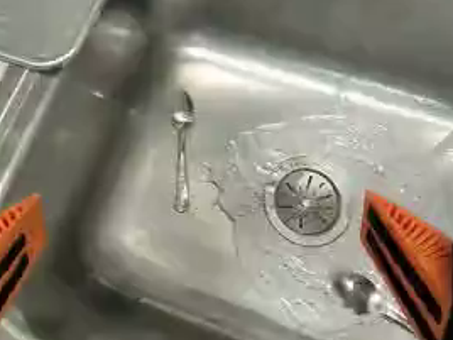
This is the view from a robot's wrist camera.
Q1. How wide does the hand have to open to take the drain near (306, 208)?
[a] 182 mm
[b] 85 mm
A1. b

Q2. distance camera the drain near (306, 208)
[a] 732 mm
[b] 513 mm
A2. b

